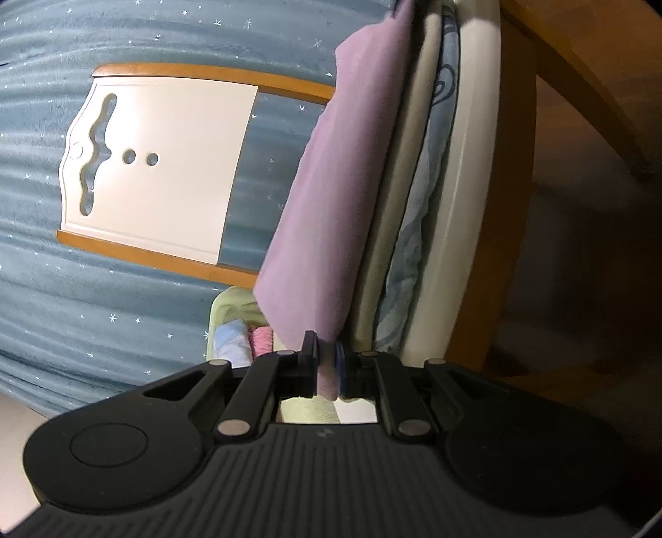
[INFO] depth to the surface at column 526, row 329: 0.523 m
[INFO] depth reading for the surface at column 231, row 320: 0.891 m
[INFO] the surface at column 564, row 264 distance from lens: 0.456 m
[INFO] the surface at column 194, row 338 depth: 1.035 m
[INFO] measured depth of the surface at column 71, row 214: 0.464 m
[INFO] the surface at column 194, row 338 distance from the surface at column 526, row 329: 1.025 m
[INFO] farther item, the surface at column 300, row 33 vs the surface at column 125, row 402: the surface at column 300, row 33
